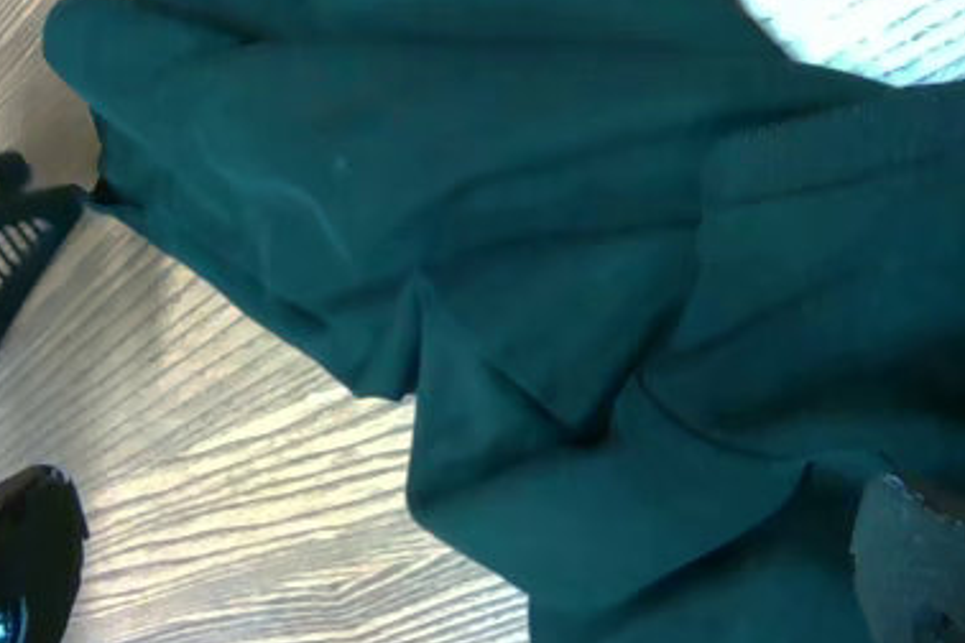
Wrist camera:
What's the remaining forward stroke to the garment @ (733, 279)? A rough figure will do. 12 centimetres
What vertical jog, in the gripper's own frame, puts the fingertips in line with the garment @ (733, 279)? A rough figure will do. Down 4 centimetres
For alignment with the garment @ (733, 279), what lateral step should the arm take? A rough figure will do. Right 7 centimetres
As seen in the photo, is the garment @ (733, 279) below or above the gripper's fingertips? Above
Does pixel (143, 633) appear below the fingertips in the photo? Yes
